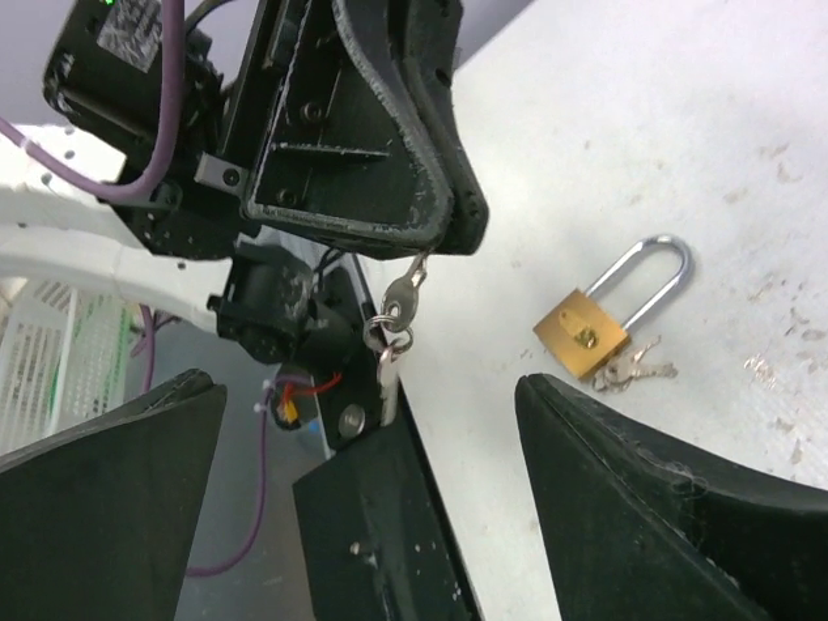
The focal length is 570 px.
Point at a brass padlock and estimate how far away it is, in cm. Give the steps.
Location: (580, 334)
Edge pixels: (557, 356), (684, 242)
Apparent span = √((684 - 557)² + (356 - 242)²) = 171 px
Actual span ≈ 11.7 cm
Distance from the camera = focal length · actual span / apparent span = 570 · 11.7 / 171 = 39.0 cm
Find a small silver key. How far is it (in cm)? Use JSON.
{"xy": [387, 412], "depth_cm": 48.9}
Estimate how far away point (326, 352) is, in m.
0.52
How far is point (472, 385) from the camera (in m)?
0.46
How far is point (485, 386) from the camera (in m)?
0.45
